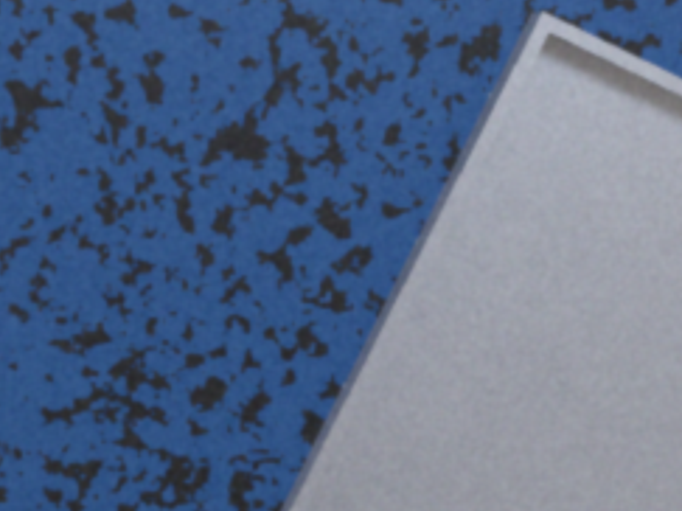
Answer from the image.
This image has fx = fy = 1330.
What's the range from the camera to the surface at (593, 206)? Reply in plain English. As far as I can tell, the surface at (593, 206) is 294 mm from the camera.
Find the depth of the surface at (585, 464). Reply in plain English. The z-distance from the camera to the surface at (585, 464) is 304 mm.
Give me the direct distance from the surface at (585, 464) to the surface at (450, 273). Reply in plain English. Measured point to point, the surface at (585, 464) and the surface at (450, 273) are 54 mm apart.
